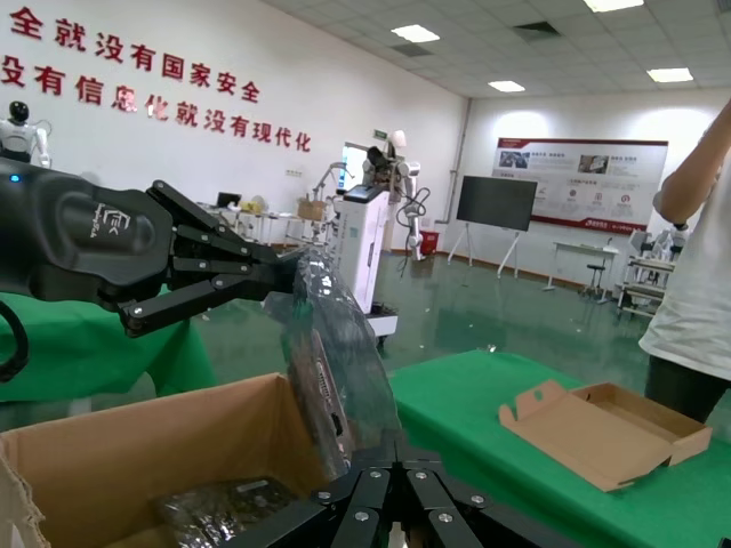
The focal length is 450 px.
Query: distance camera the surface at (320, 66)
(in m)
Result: About 6.77 meters
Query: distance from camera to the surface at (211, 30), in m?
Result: About 5.72 meters
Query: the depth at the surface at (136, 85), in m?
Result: About 5.33 meters
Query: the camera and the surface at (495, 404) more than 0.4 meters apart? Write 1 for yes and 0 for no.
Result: 1
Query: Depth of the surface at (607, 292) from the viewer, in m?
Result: About 6.93 meters
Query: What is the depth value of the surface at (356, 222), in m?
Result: About 3.03 meters
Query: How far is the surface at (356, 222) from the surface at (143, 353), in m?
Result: About 1.99 meters
